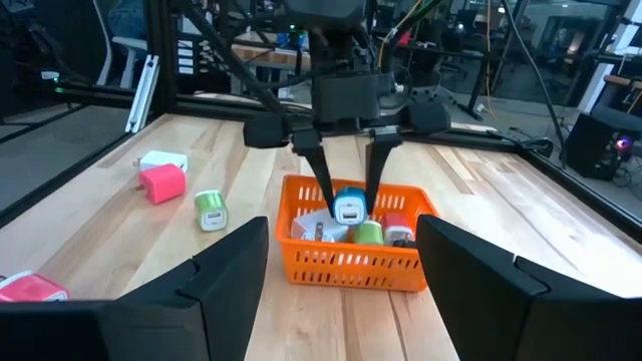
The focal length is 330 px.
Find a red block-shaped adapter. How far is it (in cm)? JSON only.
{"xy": [162, 179], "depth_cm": 36.3}
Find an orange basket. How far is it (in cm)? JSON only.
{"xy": [344, 265], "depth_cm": 27.8}
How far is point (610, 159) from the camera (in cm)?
265.8
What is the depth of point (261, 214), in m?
0.38
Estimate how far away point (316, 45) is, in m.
0.29
